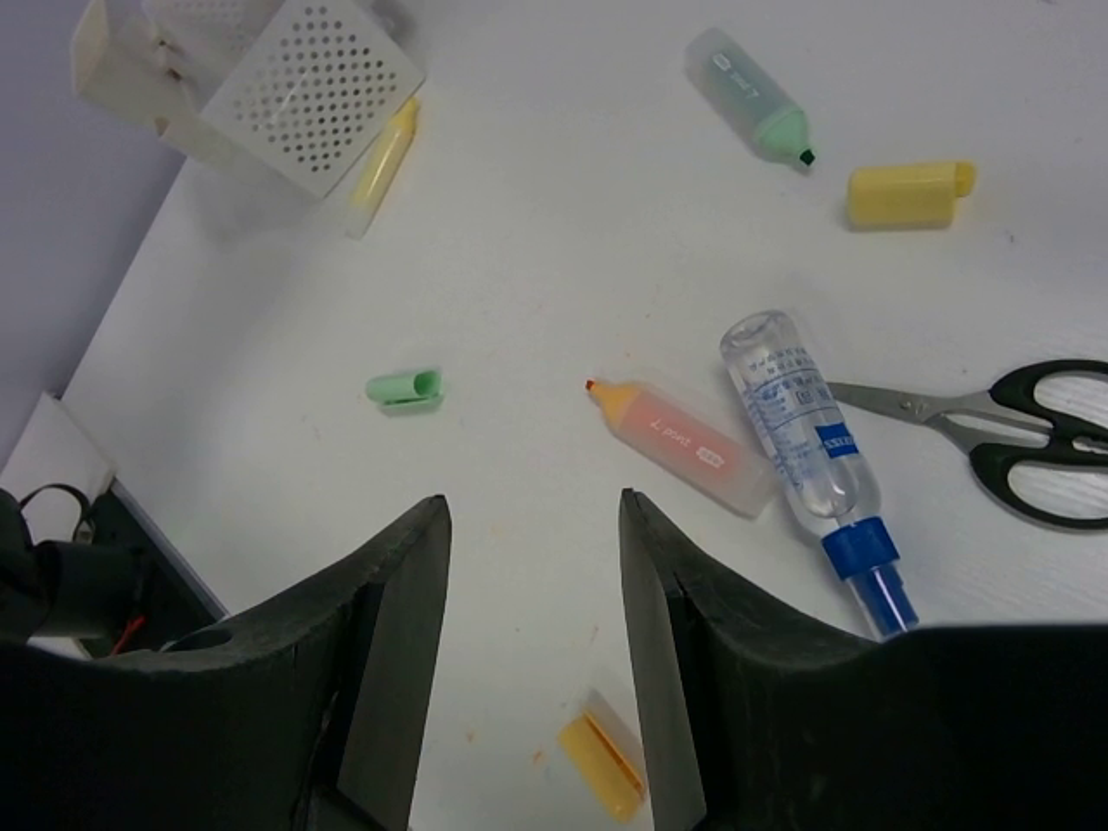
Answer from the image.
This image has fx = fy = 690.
* **width (the orange-pink marker @ (644,419)):** 26 mm
* **closest between the green marker @ (724,73) and the yellow eraser @ (594,753):** the yellow eraser
* **nearer to lens (the scissors @ (1010,405) / the orange-pink marker @ (644,419)):** the scissors
* **distance the orange-pink marker @ (644,419) to the green marker @ (724,73):** 179 mm
